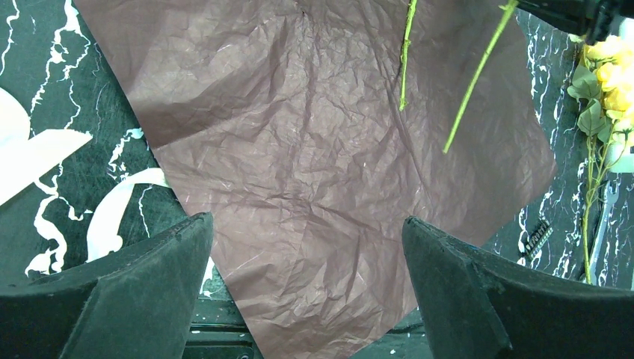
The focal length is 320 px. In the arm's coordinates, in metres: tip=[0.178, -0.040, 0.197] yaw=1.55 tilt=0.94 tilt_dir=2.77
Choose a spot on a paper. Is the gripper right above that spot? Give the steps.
Paper: pixel (258, 78)
Spot straight below the gripper: (227, 197)
Gap right in the picture ~ 0.030 m
Gap up in the picture ~ 0.118 m
Picture right, in the arm's axes = (cos(yaw), sin(yaw)) = (cos(1.55), sin(1.55)) = (0.021, 1.000)
Picture up, in the arm's axes = (-sin(yaw), cos(yaw)) = (-1.000, 0.021)
Move = gap right * picture right + gap up * picture up = 0.030 * (0.021, 1.000) + 0.118 * (-1.000, 0.021) = (-0.117, 0.032) m
Goal = tip + move = (0.178, -0.040) + (-0.117, 0.032) = (0.061, -0.008) m
Length of the move = sqrt((-0.117)**2 + 0.032**2) = 0.121 m
Lined up (within 0.02 m)? 0.121 >= 0.02, so no
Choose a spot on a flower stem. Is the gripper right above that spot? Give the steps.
Flower stem: pixel (404, 66)
Spot straight below the gripper: (227, 197)
Gap right in the picture ~ 0.210 m
Gap up in the picture ~ 0.155 m
Picture right, in the arm's axes = (cos(yaw), sin(yaw)) = (cos(1.55), sin(1.55)) = (0.021, 1.000)
Picture up, in the arm's axes = (-sin(yaw), cos(yaw)) = (-1.000, 0.021)
Move = gap right * picture right + gap up * picture up = 0.210 * (0.021, 1.000) + 0.155 * (-1.000, 0.021) = (-0.151, 0.213) m
Goal = tip + move = (0.178, -0.040) + (-0.151, 0.213) = (0.027, 0.173) m
Length of the move = sqrt((-0.151)**2 + 0.213**2) = 0.261 m
Lined up (within 0.02 m)? 0.261 >= 0.02, so no
